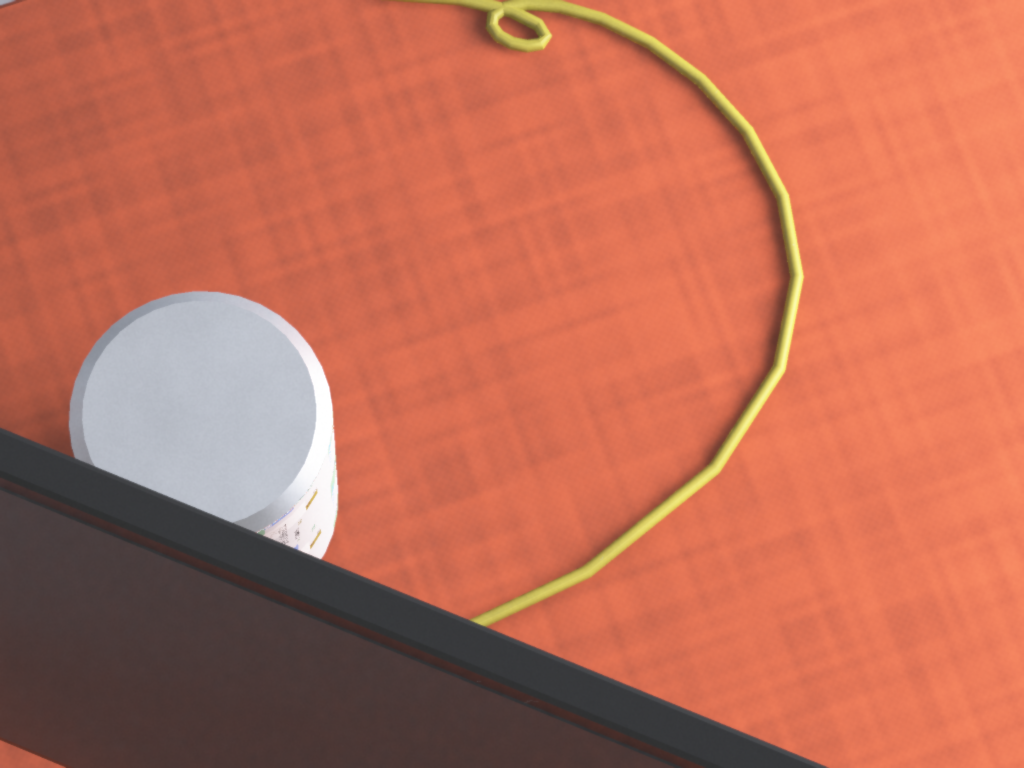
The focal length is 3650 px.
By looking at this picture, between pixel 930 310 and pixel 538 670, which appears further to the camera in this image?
pixel 930 310

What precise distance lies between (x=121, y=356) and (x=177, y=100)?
16.0cm

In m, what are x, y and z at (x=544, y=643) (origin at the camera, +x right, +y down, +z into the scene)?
(0.010, 0.080, 1.122)

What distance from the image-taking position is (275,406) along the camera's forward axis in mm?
1026

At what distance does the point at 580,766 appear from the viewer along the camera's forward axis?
651 mm

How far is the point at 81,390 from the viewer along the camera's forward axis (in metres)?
1.027

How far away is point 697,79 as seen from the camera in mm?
1168

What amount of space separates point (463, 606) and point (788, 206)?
165mm

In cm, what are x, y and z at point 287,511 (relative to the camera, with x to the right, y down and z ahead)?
(-6.3, 3.6, 102.2)

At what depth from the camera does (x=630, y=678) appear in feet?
3.675

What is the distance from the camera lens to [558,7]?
1.173 meters

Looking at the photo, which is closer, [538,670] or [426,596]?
[538,670]

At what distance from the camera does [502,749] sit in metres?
0.667

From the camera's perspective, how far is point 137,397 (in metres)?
1.025

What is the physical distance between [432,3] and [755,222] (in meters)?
0.126

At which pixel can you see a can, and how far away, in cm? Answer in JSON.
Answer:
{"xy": [214, 414], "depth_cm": 102.5}

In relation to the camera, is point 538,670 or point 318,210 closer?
point 538,670

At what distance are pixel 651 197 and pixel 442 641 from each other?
562 mm
